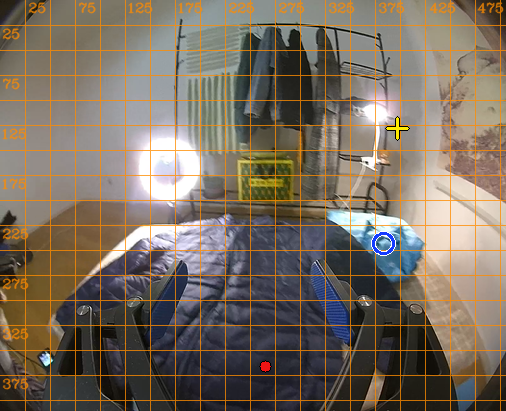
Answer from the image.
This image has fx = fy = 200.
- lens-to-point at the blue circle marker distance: 17.1 inches
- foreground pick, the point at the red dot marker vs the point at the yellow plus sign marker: the point at the red dot marker
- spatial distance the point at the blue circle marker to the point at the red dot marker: 16.7 inches
